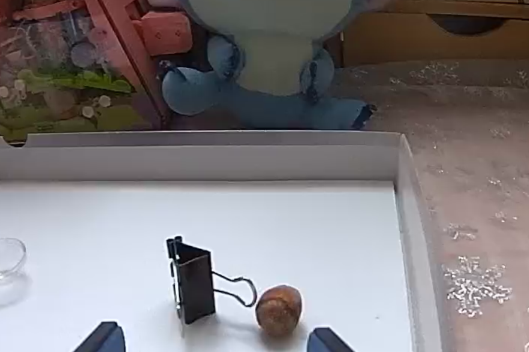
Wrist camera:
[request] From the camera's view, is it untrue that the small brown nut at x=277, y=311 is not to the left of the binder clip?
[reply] no
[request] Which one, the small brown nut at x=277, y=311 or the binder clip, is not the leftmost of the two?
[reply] the small brown nut
